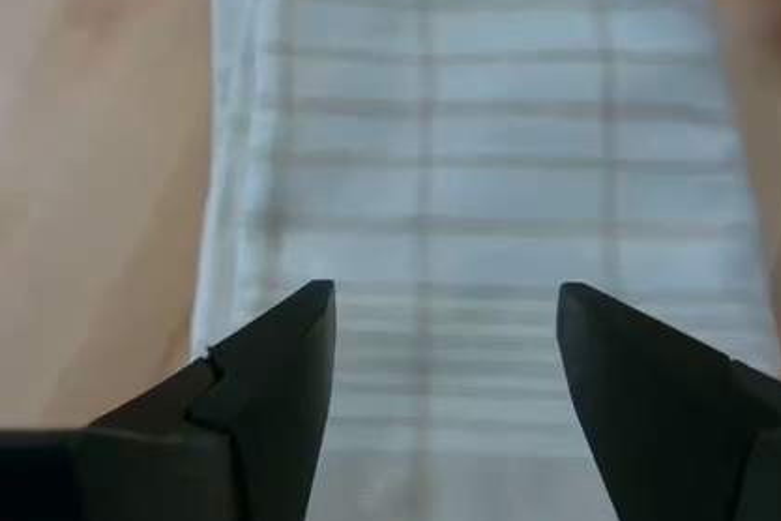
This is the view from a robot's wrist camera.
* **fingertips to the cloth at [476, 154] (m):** 0.103
